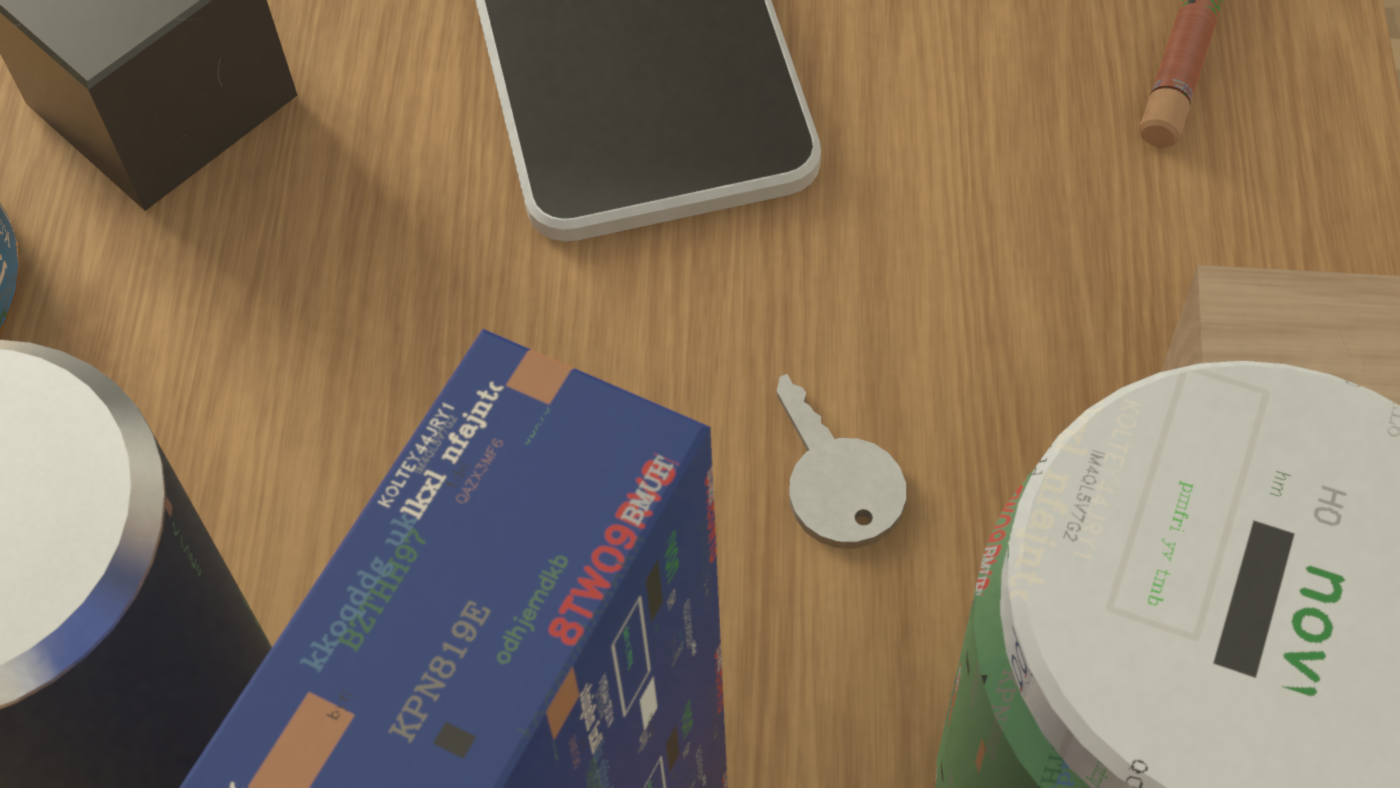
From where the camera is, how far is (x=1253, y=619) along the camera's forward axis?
294 millimetres

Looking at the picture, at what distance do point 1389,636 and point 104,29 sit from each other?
0.304 meters

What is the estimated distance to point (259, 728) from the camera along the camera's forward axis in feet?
0.747

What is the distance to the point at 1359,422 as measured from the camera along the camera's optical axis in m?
0.310

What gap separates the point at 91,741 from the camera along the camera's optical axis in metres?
0.306

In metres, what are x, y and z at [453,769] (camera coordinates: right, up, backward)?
(-0.028, -0.043, -0.225)

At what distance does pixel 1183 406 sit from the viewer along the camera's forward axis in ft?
1.026

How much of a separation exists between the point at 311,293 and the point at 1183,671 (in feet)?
0.805

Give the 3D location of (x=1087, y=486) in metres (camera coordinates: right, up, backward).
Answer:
(0.061, -0.015, -0.306)

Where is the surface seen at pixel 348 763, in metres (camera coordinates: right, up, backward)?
(-0.041, -0.043, -0.225)

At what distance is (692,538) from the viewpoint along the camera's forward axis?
0.262 meters

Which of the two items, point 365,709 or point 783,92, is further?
point 783,92

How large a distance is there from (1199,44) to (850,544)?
16.0cm

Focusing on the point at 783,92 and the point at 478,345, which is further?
the point at 783,92

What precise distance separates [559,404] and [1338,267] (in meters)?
0.269

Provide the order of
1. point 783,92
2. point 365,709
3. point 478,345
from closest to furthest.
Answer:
1. point 365,709
2. point 478,345
3. point 783,92

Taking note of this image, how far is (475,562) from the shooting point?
9.36 inches

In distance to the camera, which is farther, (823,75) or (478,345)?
(823,75)

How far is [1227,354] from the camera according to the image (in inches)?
15.35

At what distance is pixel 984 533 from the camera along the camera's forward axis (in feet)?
1.392

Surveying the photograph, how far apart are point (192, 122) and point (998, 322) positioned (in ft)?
0.646

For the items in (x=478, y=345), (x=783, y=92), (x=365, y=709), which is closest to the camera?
(x=365, y=709)

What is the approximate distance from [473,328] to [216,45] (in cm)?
8.9
